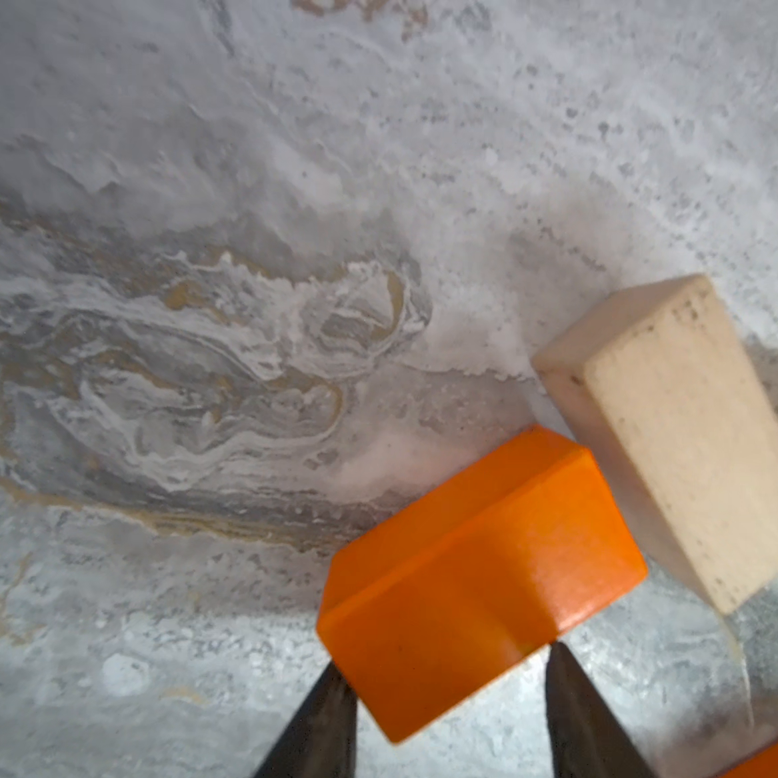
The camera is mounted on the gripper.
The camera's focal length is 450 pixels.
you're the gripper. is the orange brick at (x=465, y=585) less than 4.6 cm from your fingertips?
yep

